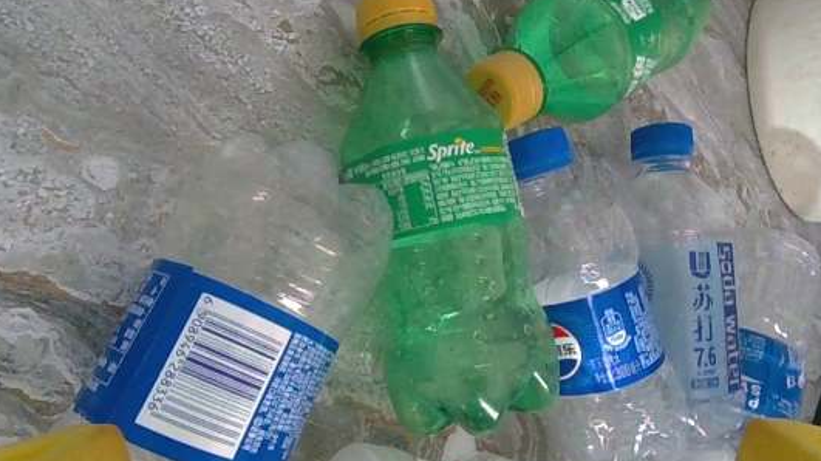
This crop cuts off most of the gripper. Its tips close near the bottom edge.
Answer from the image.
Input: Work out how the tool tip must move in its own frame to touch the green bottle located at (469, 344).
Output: right by 1.3 cm, then down by 4.6 cm, then forward by 9.2 cm
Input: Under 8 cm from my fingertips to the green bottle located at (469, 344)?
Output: no
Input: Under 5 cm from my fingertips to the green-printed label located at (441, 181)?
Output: no
